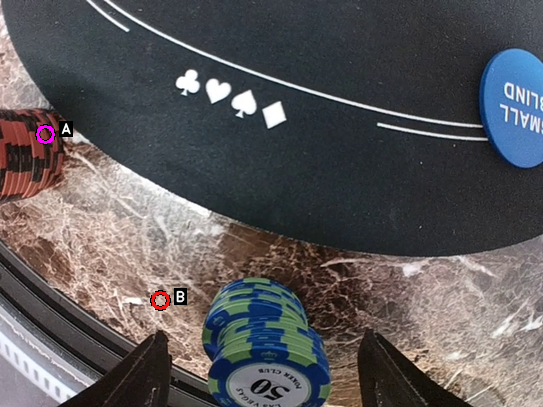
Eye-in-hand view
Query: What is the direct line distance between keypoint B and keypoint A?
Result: 8.7 cm
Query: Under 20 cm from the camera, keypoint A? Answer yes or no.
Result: Yes
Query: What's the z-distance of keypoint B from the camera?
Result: 11.8 cm
